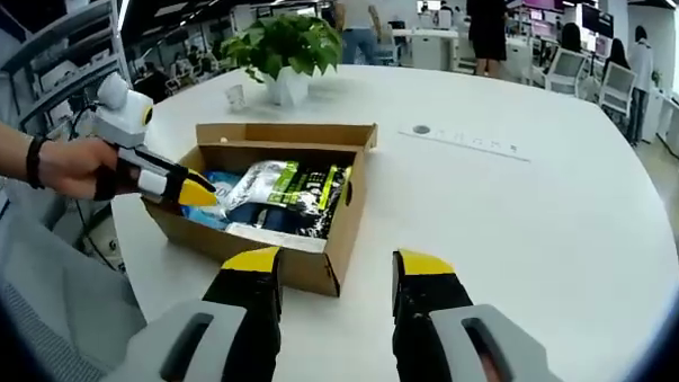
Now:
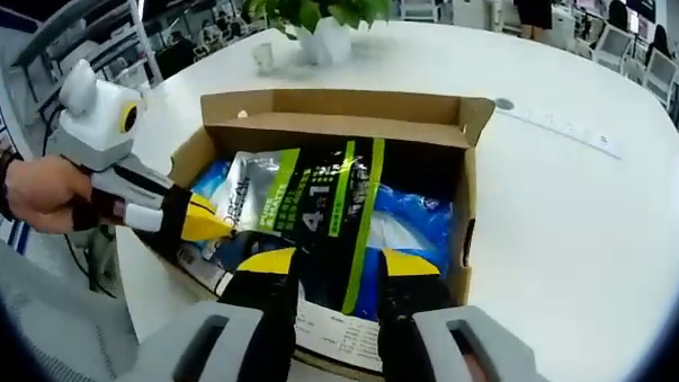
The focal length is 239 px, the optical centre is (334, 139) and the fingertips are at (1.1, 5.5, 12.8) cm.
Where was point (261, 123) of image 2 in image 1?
[237, 144]
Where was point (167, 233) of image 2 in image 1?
[167, 199]
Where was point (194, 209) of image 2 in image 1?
[189, 181]
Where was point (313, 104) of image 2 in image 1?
[274, 134]
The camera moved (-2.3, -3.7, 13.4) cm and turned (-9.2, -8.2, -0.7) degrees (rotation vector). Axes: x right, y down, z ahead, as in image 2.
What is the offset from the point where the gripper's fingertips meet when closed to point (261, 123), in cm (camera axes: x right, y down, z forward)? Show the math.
In image 1: (237, 144)
Lens distortion: too large to triangulate
Depth ≈ 26.2 cm
Right of the camera ≈ -8.2 cm
Down from the camera ≈ -1.9 cm
Offset = (right, down, depth) - fingertips = (-8.2, -1.9, 26.2) - (1.1, 5.5, 12.8) = (-9.3, -7.4, 13.4) cm
Between the fingers? no
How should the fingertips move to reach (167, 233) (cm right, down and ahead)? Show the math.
In image 1: (167, 199)
Lens distortion: too large to triangulate
Depth ≈ 14.2 cm
Right of the camera ≈ -13.0 cm
Down from the camera ≈ 7.3 cm
Offset = (right, down, depth) - fingertips = (-13.0, 7.3, 14.2) - (1.1, 5.5, 12.8) = (-14.1, 1.8, 1.4) cm
Between the fingers? no
